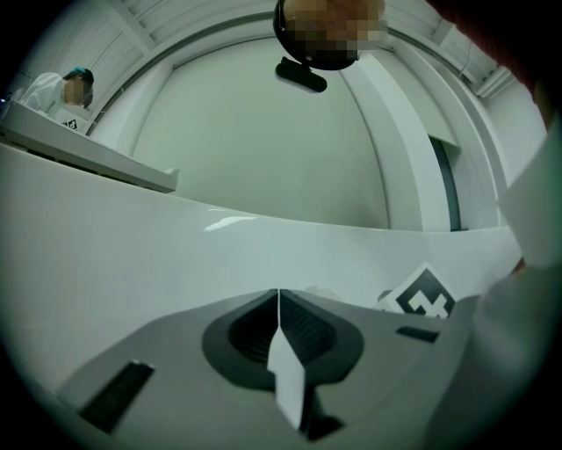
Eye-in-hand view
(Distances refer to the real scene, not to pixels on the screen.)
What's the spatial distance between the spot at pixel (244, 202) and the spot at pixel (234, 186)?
About 3.1 in.

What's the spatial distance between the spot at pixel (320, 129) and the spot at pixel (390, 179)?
About 14.4 in.

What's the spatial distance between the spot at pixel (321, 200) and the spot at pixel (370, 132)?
About 17.6 in.

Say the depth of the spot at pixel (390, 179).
About 17.3 in.

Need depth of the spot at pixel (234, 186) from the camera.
About 19.9 in.

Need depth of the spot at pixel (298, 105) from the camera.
About 19.9 in.

